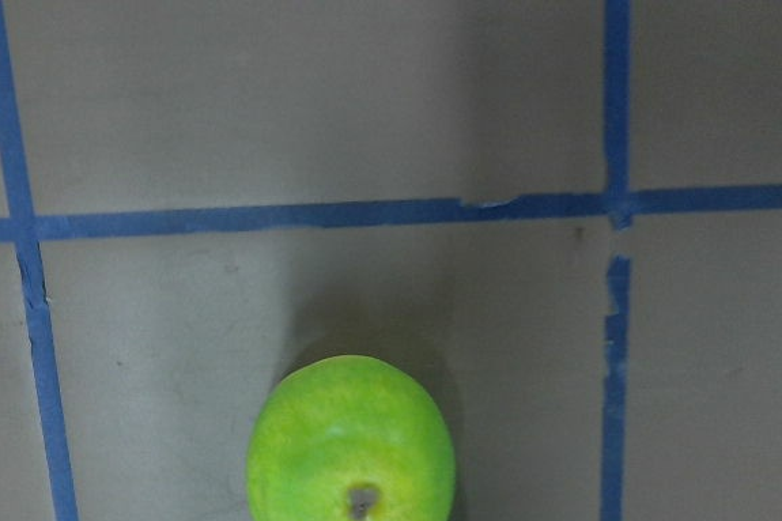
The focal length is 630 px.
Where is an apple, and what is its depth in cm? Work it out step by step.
Pixel: (351, 459)
Edge pixels: (246, 469), (454, 469)
Size in pixels = 454 − 246 = 208 px
Real size ≈ 7.1 cm
Depth = focal length × real size / size in pixels = 630 × 7.1 / 208 = 21.5 cm
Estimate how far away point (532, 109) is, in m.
0.244
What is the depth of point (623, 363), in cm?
26.5
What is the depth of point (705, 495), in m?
0.278
